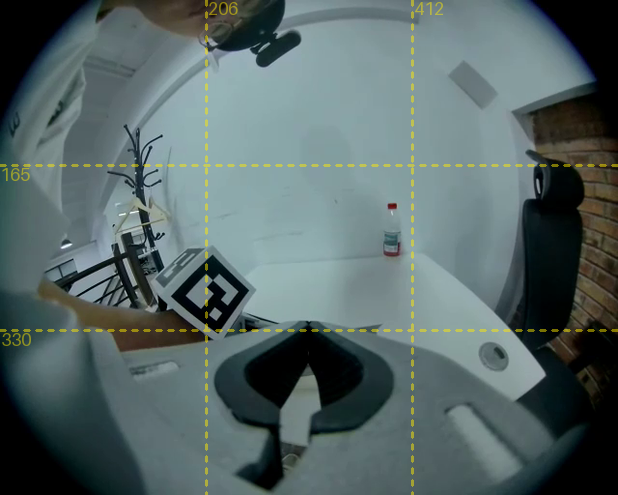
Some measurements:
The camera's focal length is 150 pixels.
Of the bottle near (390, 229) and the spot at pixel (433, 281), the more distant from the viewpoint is the bottle near (390, 229).
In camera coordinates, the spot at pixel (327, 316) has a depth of 32.4 centimeters.
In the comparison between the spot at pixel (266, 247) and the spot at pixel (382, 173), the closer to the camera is the spot at pixel (382, 173).
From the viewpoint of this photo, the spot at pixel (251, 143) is 58.2 centimeters away.
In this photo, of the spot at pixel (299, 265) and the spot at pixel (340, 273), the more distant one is the spot at pixel (299, 265).
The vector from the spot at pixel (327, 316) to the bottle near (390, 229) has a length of 36.6 centimeters.
